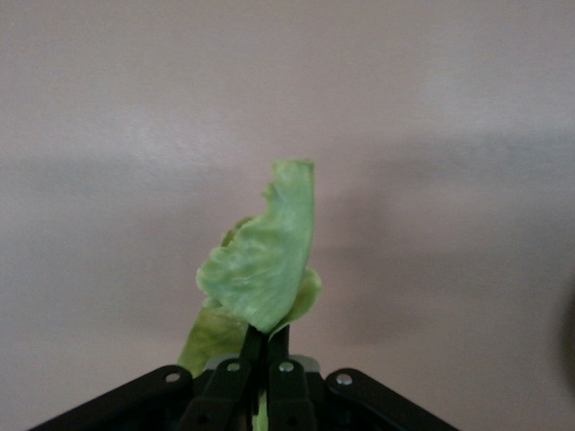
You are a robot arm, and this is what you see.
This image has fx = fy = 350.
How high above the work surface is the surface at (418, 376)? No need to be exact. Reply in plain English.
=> It's 0 cm up.
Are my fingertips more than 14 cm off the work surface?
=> No
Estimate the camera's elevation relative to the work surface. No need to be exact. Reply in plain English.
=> The camera is at 26 cm.
